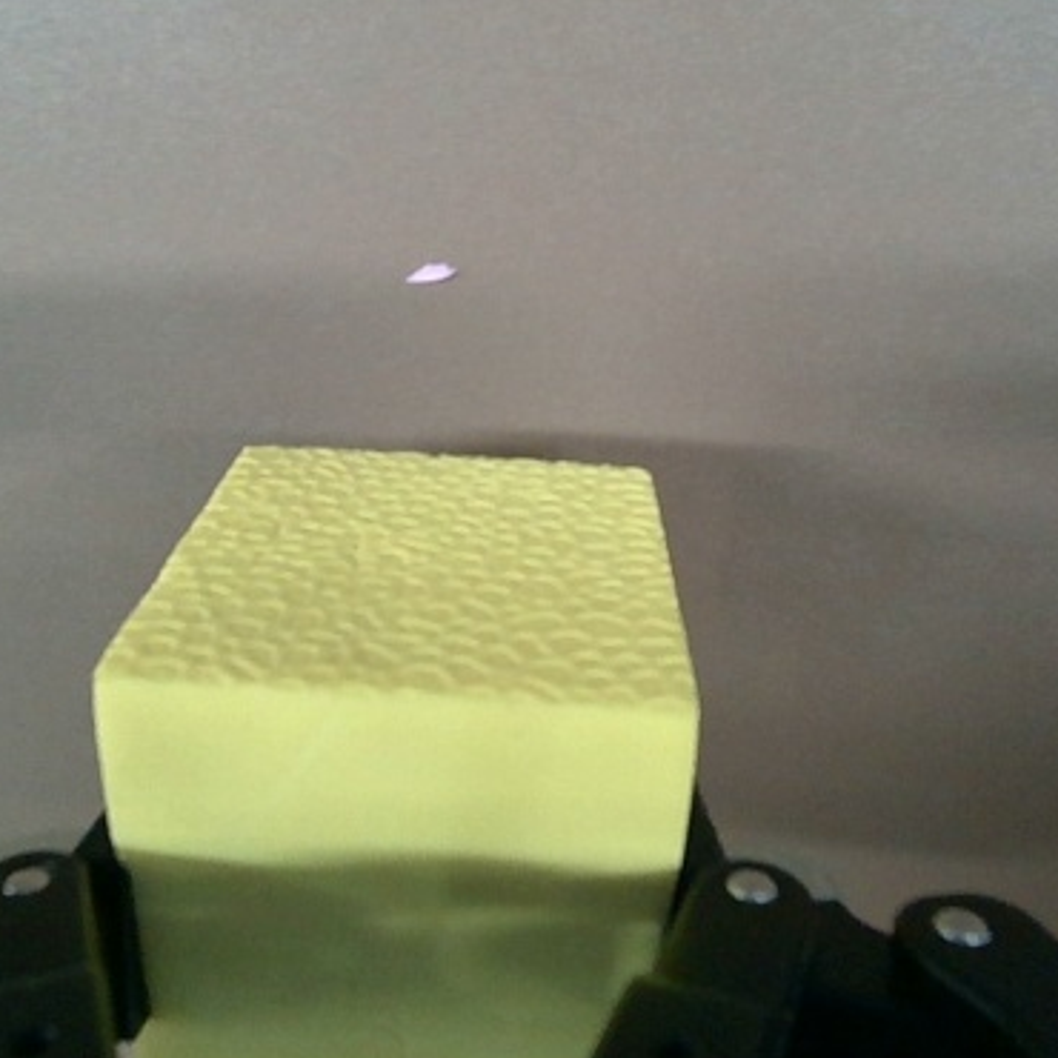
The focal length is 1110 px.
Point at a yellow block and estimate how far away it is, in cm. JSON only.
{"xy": [398, 701], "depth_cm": 10.5}
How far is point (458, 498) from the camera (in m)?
0.146
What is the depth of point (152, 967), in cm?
11.9
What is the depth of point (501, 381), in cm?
20.2
